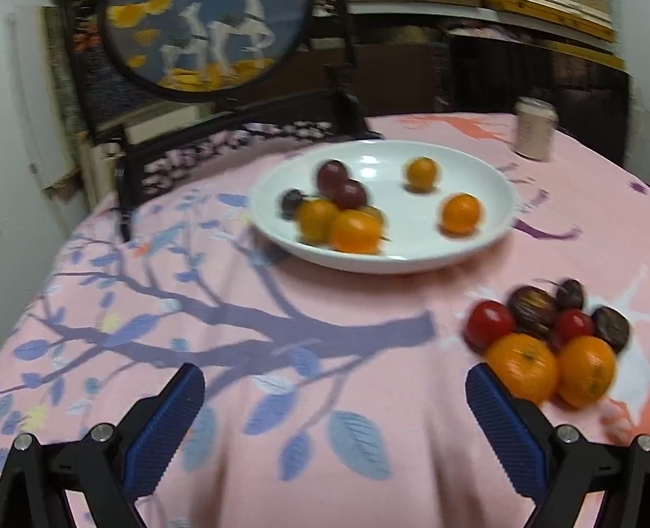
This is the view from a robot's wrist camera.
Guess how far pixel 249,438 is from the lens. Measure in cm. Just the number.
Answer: 15.5
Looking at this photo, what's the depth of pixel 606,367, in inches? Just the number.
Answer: 4.6
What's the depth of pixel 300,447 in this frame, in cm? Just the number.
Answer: 15.0
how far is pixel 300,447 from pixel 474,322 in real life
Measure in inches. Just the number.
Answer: 4.8
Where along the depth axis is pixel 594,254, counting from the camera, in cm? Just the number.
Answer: 23.0
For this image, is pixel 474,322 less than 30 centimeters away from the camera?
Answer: Yes.
